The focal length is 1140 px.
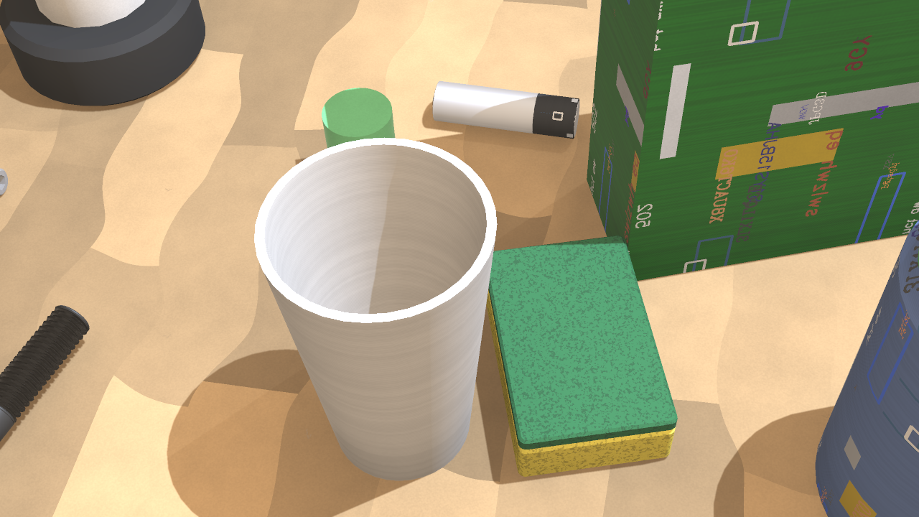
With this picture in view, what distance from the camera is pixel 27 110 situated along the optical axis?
54.1 centimetres

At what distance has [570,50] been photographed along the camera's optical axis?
55.6 cm

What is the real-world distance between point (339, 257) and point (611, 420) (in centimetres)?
10.9

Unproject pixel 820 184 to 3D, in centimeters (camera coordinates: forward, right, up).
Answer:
(43.8, 13.9, 2.9)

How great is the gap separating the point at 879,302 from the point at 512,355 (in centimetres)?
13.1

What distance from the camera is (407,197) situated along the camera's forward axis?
14.77 inches

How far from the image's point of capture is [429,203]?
373mm

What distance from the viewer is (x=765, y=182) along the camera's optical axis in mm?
431

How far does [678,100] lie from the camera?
38.8cm

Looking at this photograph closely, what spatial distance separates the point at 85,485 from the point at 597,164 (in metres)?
0.237

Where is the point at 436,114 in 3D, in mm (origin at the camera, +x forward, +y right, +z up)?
(517, -11, 65)

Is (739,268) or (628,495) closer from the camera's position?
(628,495)

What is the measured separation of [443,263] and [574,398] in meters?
0.067

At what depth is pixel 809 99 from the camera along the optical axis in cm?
40.0

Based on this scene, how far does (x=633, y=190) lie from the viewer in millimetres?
423

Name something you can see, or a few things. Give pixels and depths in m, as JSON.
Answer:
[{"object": "battery", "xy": [506, 109], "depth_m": 0.509}, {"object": "sponge", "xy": [577, 357], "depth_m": 0.411}]

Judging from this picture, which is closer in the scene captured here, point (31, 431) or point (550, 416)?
point (550, 416)

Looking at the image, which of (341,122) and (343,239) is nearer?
(343,239)
